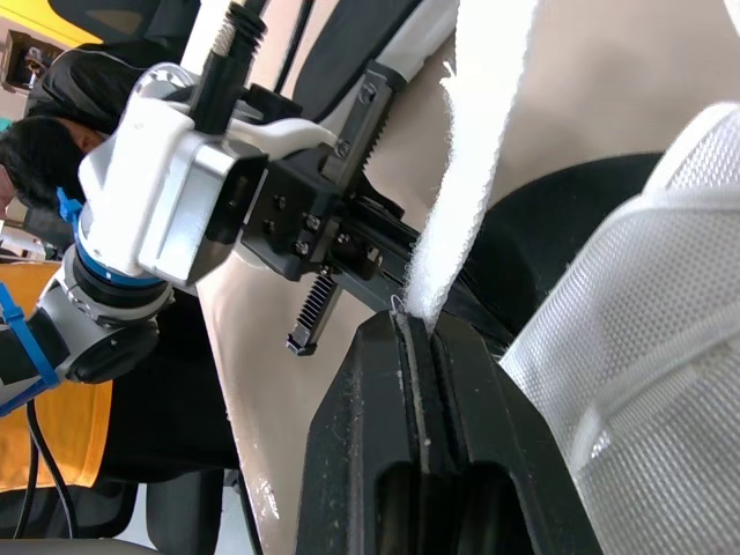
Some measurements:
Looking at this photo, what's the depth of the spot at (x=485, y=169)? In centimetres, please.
7.0

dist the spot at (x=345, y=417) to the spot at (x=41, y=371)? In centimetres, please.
29.3

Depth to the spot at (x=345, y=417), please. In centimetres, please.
6.2

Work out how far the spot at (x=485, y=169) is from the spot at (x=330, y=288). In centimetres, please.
12.6

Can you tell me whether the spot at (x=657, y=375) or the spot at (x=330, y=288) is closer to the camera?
spot at (x=657, y=375)

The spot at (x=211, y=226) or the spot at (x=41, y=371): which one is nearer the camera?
spot at (x=211, y=226)

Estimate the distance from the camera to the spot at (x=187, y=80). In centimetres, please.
19.1

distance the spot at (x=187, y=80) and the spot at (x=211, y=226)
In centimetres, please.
10.6

